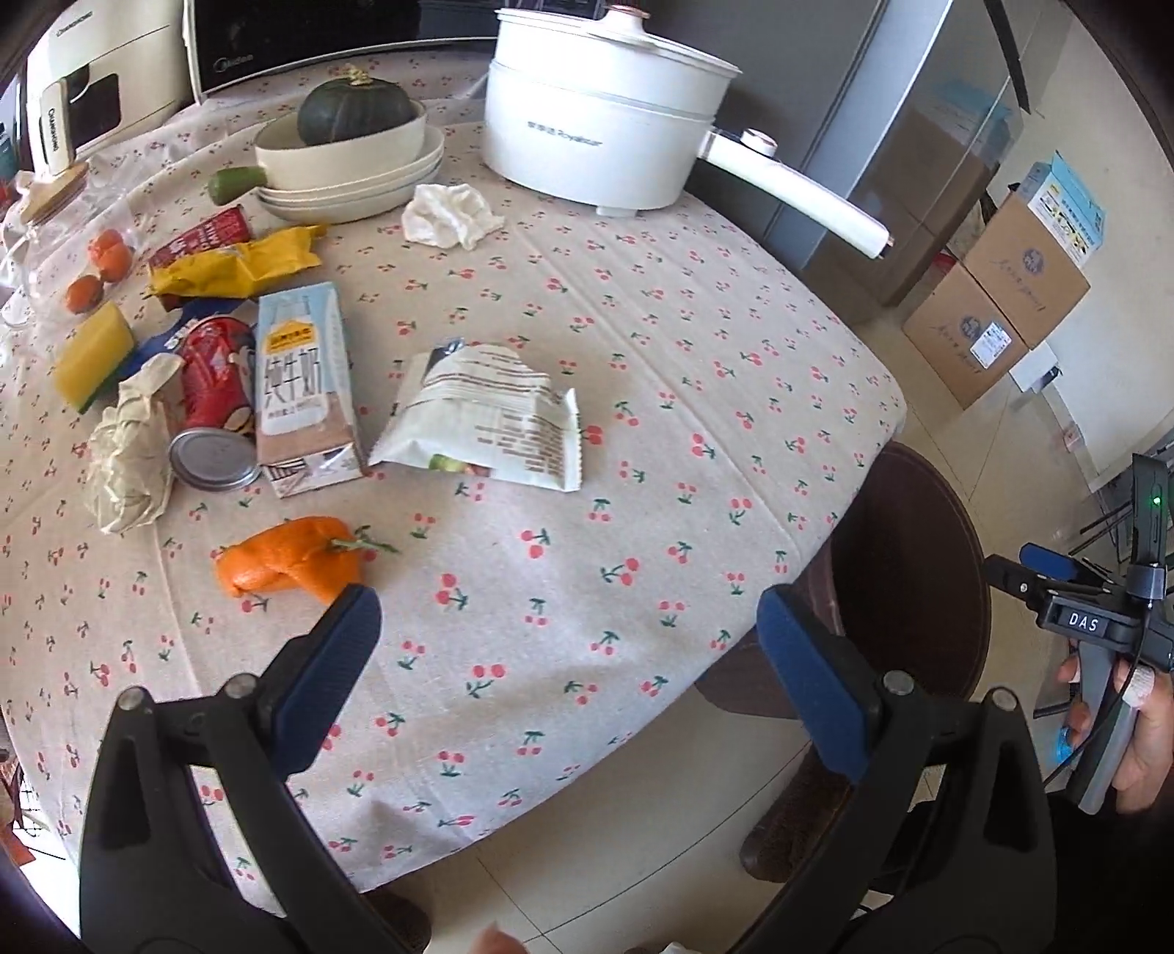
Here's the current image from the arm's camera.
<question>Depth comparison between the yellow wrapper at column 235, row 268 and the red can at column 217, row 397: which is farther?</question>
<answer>yellow wrapper</answer>
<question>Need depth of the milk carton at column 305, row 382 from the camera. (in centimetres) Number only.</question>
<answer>18.4</answer>
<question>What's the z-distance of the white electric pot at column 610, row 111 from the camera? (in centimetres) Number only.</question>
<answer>27.3</answer>
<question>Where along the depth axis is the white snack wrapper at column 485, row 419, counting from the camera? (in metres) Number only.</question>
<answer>0.202</answer>
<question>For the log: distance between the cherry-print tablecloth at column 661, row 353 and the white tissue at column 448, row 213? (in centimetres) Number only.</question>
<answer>18.2</answer>
